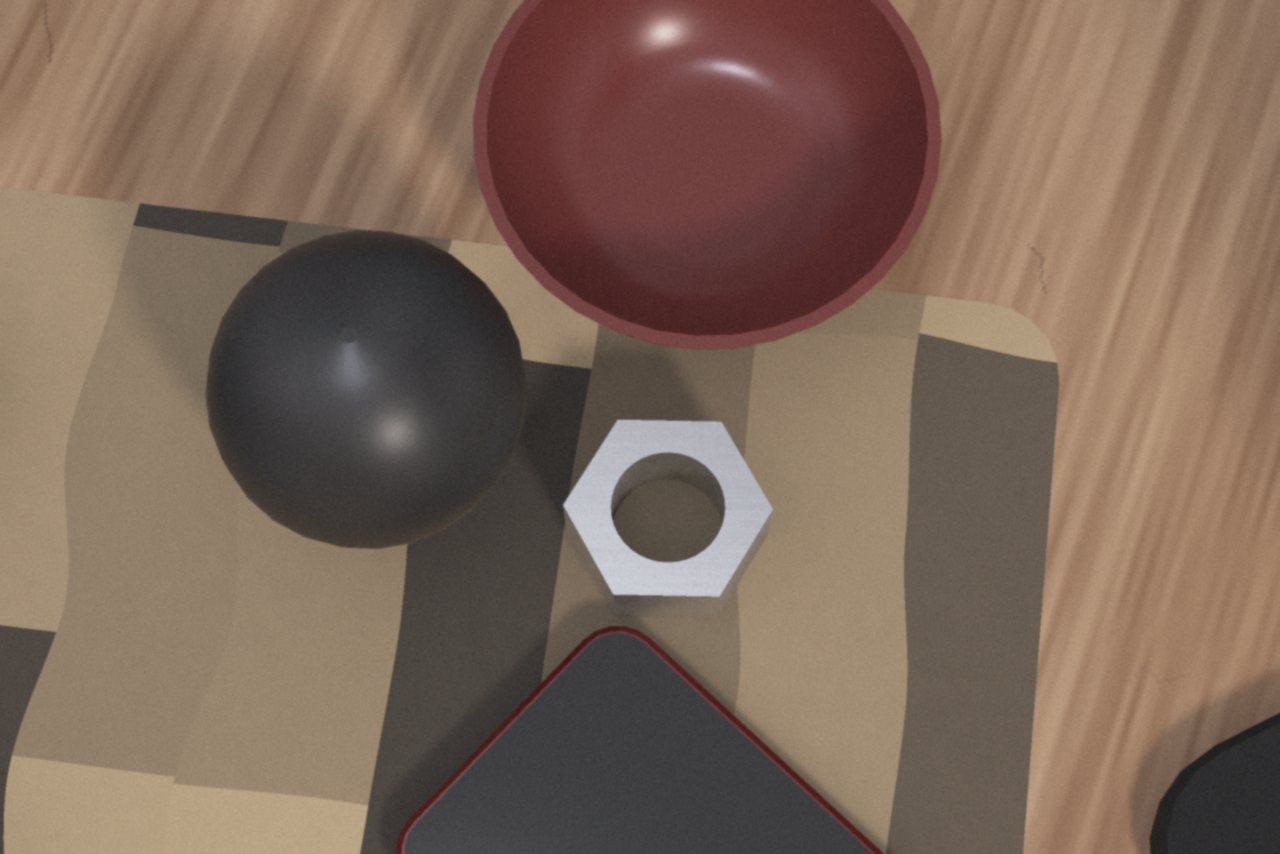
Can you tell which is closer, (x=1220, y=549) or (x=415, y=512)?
(x=415, y=512)

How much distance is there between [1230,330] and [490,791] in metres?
0.196

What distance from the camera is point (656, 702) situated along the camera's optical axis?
50.8 cm

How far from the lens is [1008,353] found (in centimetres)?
54.1

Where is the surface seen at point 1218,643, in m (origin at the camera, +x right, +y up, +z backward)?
(0.125, -0.047, -0.520)

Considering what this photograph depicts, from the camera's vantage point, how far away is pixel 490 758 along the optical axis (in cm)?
50.4

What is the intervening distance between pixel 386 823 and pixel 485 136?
150 mm

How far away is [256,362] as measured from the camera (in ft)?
1.562

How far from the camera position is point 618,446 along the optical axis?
513 mm

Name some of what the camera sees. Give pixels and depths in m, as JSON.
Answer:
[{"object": "bowl", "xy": [707, 159], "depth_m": 0.551}]

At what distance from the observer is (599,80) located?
0.553 metres

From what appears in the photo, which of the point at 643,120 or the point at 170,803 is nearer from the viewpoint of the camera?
the point at 170,803

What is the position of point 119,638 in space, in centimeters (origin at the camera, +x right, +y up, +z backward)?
(-11.3, -4.6, -52.1)

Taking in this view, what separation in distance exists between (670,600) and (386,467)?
71 millimetres

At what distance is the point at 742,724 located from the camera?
508 mm

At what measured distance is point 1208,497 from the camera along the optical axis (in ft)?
1.740

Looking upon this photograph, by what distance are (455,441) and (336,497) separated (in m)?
0.026
